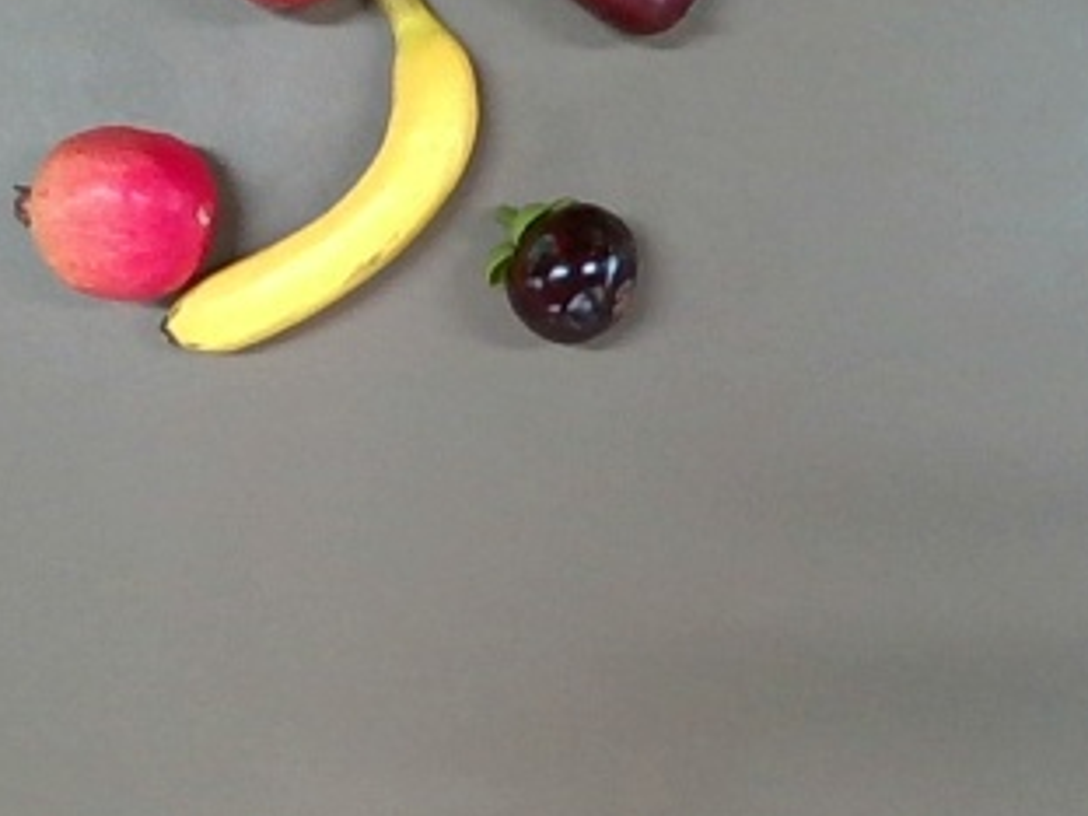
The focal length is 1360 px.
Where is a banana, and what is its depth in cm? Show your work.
Position in the image: (358, 208)
Endpoints: (250, 350), (449, 32)
Size in the image = √((449 − 250)² + (350 − 32)²) = 375 px
Physical size ≈ 16.6 cm
Distance = focal length × physical size / size in the image = 1360 × 16.6 / 375 = 60.2 cm
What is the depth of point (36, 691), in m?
0.673
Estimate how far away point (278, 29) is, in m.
0.618
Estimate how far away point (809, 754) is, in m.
0.660
